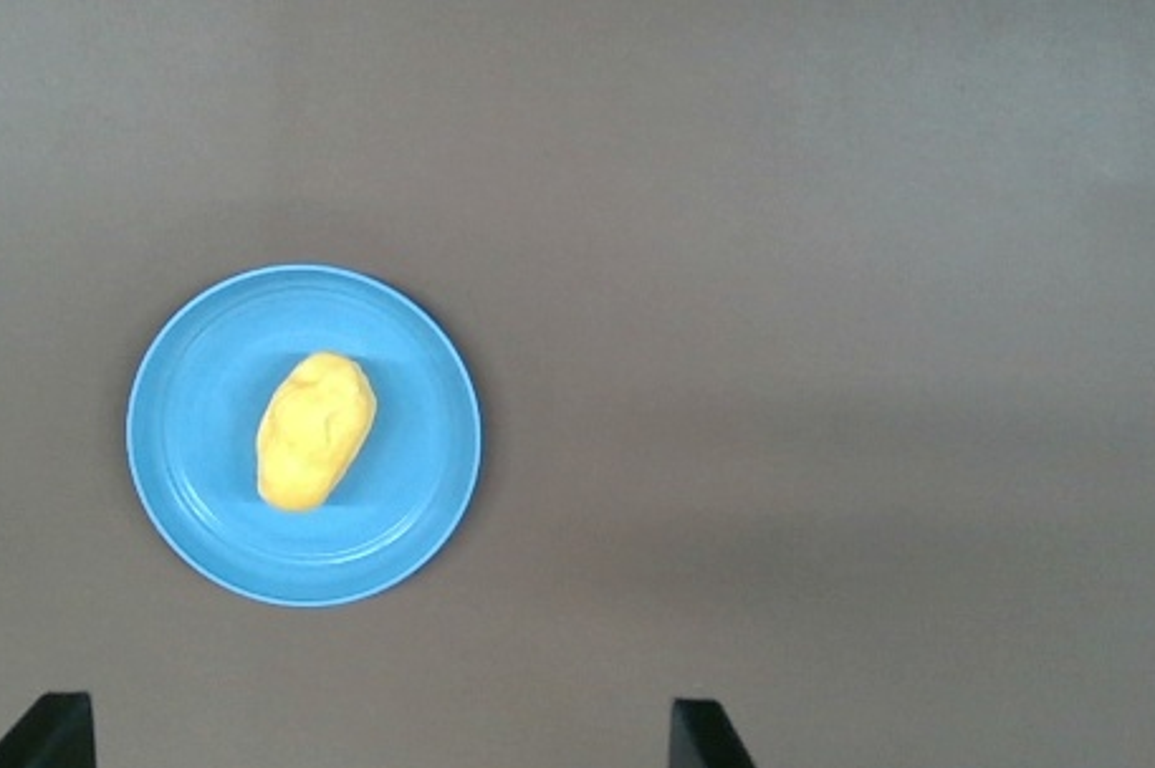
The true width of the potato is 5.3 centimetres.
Measured across, the plate comes to 20.1 centimetres.
distance from the potato at [324, 410] to the plate at [216, 362] is roughly 8.9 centimetres
The actual length of the potato is close to 8.7 centimetres.
The plate appears at a camera distance of 56.2 centimetres.
The potato is at a depth of 51.2 centimetres.
